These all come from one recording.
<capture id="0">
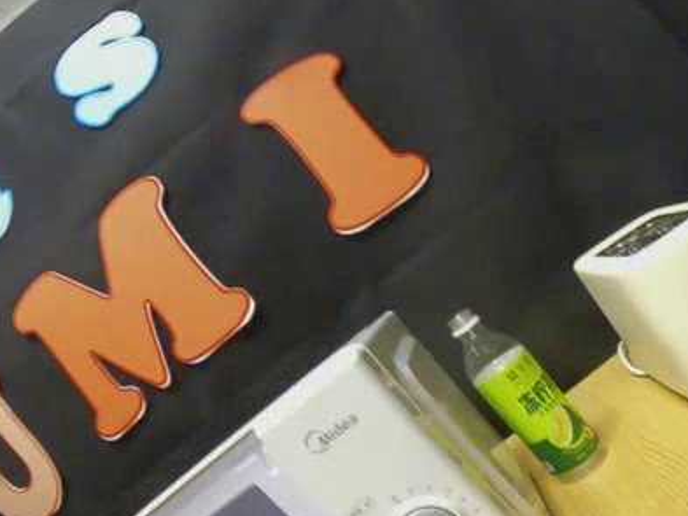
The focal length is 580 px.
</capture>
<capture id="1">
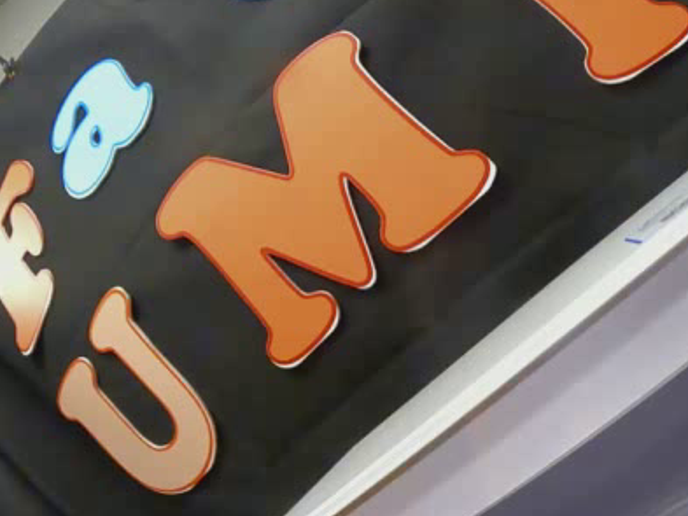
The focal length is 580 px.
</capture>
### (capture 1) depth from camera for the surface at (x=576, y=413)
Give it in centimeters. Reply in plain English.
The surface at (x=576, y=413) has a depth from the camera of 13.2cm.

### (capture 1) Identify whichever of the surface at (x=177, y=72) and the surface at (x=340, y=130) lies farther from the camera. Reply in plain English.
Of the surface at (x=177, y=72) and the surface at (x=340, y=130), the more distant from the viewpoint is the surface at (x=177, y=72).

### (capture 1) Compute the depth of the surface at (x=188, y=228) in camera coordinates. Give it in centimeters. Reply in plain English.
Seen from the camera, the surface at (x=188, y=228) lies at a depth of 70.2cm.

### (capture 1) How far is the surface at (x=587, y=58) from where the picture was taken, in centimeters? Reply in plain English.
From the lens, the surface at (x=587, y=58) is about 51.8cm away.

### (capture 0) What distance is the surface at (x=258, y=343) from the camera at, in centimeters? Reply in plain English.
The surface at (x=258, y=343) appears at a camera distance of 76.2cm.

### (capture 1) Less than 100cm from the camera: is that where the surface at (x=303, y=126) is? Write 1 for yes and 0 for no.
1

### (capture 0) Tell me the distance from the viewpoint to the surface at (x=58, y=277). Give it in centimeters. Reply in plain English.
The estimated depth of the surface at (x=58, y=277) from the camera is 81.8cm.

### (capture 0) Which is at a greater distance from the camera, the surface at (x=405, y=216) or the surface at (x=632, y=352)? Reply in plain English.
Of the surface at (x=405, y=216) and the surface at (x=632, y=352), the one farther from the camera is the surface at (x=405, y=216).

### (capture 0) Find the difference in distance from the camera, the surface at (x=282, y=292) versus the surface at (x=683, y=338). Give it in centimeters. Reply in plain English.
The additional distance from the camera to the surface at (x=282, y=292), beyond the surface at (x=683, y=338), is 40.3cm.

